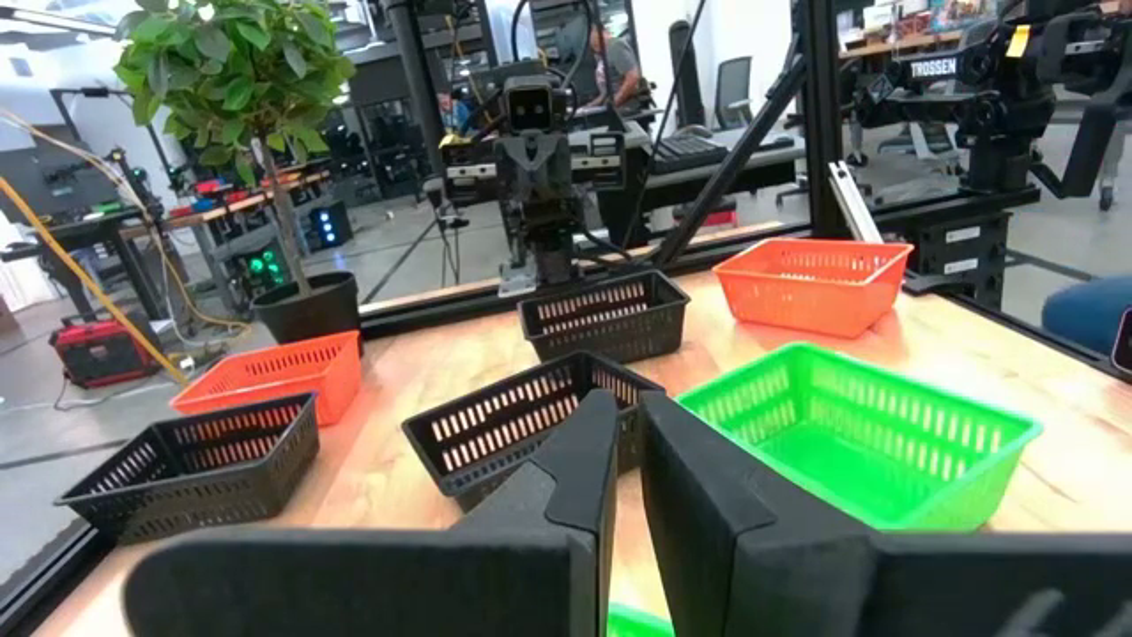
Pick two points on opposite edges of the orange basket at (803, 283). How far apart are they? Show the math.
Actual span: about 16.0 cm
Edges: (720, 280), (896, 292)
Apparent span = sqrt((896 - 720)^2 + (292 - 280)^2) = 176 px
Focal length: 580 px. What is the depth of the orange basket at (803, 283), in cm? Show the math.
Distance from the camera = focal length * actual span / apparent span = 580 * 16.0 / 176 = 52.7 cm
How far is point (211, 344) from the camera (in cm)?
380.0
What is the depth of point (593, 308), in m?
0.623
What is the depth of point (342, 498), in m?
0.436
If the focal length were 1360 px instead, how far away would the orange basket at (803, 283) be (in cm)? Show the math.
Distance from the camera = focal length * actual span / apparent span = 1360 * 16.0 / 176 = 123.6 cm
